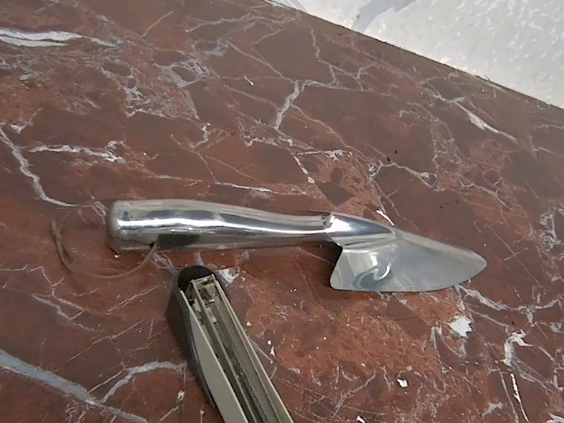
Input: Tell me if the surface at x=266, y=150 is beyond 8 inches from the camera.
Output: Yes.
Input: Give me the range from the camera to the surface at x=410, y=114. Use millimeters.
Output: That's 515 millimeters.
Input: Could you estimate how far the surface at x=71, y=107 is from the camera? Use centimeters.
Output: It's roughly 33.0 centimeters from the lens.
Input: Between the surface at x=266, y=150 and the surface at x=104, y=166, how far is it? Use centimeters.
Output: That's roughly 12.7 centimeters.
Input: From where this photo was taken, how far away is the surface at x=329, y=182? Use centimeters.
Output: Approximately 39.0 centimeters.
